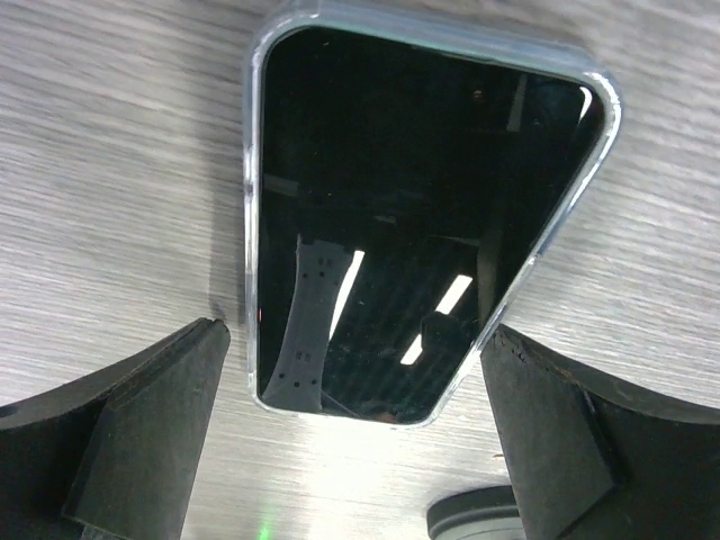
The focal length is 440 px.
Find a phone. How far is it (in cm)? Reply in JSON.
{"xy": [394, 169], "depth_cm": 10.0}
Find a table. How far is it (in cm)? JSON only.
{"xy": [101, 169], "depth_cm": 11.2}
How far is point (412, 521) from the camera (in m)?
0.30
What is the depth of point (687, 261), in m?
0.13
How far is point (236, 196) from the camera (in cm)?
11.6
